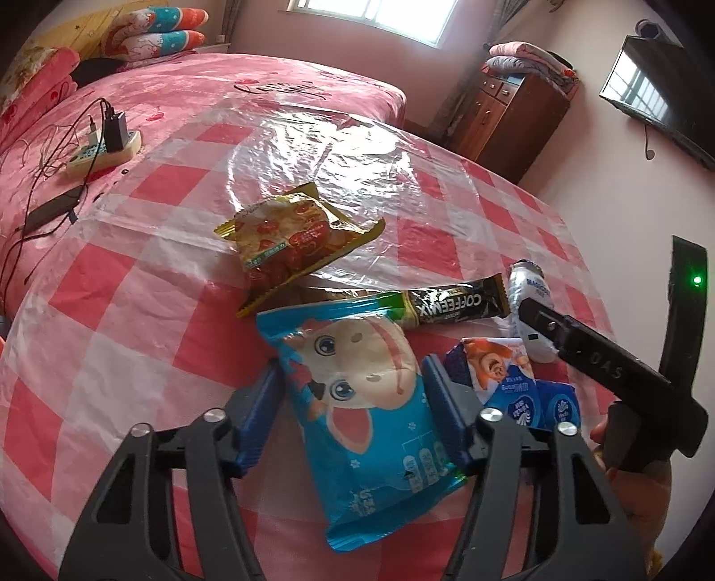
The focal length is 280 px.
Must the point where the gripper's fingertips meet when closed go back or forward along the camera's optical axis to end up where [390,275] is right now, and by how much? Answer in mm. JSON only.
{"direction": "forward", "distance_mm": 54}

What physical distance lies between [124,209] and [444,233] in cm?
27.5

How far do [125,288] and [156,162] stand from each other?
15.2 cm

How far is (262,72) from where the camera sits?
31.79 inches

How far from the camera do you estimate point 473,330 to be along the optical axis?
176 millimetres

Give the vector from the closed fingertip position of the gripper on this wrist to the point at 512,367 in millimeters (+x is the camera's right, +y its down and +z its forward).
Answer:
(91, 8, 2)

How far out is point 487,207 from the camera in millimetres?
302

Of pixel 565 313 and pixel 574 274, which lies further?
pixel 574 274

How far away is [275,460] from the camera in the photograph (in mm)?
101

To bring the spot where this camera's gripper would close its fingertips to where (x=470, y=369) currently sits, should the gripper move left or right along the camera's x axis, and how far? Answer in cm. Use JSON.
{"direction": "right", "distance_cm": 6.1}

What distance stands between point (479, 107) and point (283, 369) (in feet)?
6.838

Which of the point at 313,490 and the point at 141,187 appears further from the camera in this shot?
the point at 141,187

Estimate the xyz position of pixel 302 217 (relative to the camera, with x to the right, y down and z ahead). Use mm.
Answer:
(-26, -39, 138)

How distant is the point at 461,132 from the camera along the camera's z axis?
1.714m

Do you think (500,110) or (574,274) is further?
(500,110)

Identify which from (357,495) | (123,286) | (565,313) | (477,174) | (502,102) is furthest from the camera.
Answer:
(502,102)

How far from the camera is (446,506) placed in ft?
0.337

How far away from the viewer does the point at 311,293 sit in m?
0.147

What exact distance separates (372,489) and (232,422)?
2.09 inches

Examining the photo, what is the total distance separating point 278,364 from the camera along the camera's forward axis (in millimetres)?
108

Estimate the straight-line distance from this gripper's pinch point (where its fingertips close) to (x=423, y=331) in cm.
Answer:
5.5

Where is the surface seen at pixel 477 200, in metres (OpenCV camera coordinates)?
(0.155, -0.113, 0.303)

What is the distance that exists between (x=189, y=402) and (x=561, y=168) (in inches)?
59.59

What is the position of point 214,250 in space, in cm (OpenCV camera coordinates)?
(-8.7, -2.6, 15.5)

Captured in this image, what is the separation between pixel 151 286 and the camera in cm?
12.8

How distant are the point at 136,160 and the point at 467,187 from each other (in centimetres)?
54.5

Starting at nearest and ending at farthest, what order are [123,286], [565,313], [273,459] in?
1. [273,459]
2. [123,286]
3. [565,313]
